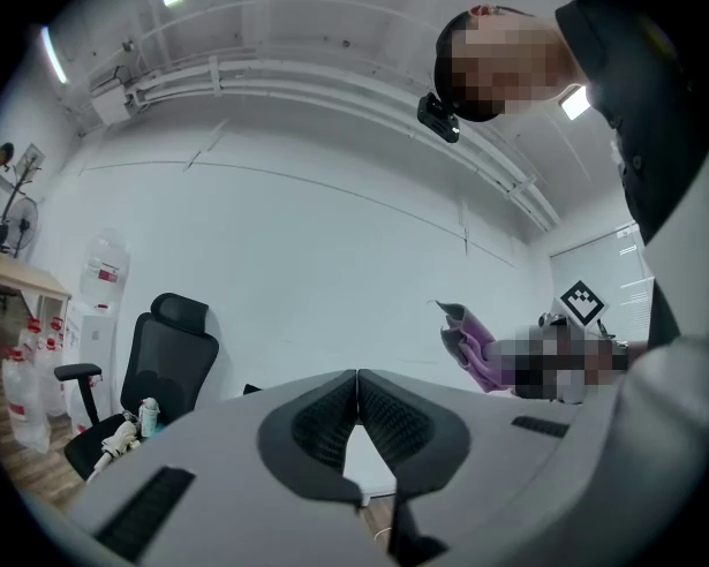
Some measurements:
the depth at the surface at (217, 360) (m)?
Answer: 0.78 metres, roughly.
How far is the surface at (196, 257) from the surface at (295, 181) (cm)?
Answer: It's about 89 centimetres.
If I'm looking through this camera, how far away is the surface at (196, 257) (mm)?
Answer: It's about 886 millimetres away.
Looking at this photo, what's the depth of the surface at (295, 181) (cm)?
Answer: It's roughly 119 centimetres from the lens.
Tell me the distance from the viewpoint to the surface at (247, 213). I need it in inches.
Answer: Estimated at 41 inches.
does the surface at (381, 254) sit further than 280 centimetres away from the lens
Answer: No.
